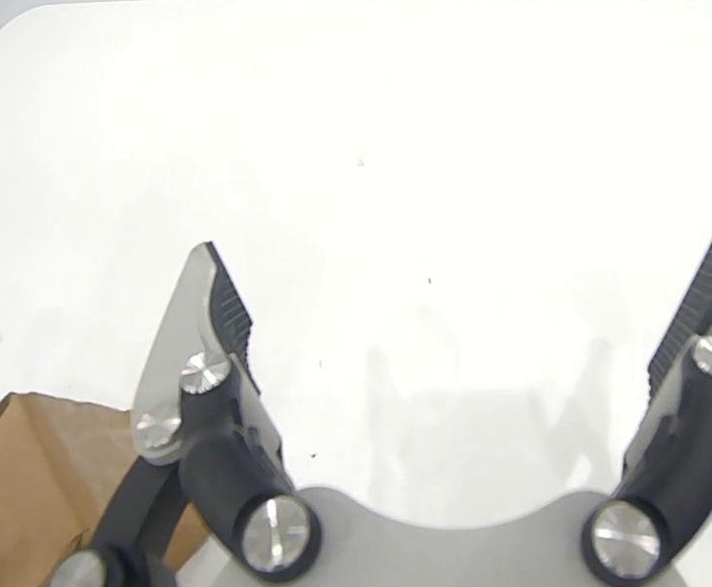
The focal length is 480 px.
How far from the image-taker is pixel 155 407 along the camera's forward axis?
0.094 m

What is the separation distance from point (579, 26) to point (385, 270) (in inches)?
9.65

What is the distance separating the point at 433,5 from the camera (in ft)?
1.217

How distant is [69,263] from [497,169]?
320 millimetres

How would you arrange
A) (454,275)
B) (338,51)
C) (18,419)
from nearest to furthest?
(18,419) → (454,275) → (338,51)

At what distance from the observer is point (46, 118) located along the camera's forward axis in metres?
0.465

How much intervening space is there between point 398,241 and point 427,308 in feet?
0.161

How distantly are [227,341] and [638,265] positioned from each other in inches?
9.23

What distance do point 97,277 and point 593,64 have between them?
39.1 centimetres

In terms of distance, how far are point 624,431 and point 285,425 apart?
176mm

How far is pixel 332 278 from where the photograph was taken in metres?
0.305

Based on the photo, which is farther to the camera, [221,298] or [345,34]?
[345,34]

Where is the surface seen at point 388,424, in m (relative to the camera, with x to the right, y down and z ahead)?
(0.020, 0.068, 0.263)

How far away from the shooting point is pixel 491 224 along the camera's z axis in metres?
0.283

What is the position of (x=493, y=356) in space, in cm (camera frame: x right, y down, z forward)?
(7.7, 3.4, 25.6)

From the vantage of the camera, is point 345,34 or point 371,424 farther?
point 345,34

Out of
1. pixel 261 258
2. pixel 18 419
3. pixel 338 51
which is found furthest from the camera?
pixel 338 51

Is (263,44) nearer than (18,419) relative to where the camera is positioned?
No

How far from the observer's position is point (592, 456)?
0.735ft

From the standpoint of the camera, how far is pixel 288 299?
1.016 feet

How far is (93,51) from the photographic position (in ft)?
1.614

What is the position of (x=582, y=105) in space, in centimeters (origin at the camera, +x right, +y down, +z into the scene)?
(15.8, -13.0, 29.2)

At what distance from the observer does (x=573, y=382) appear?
0.779ft
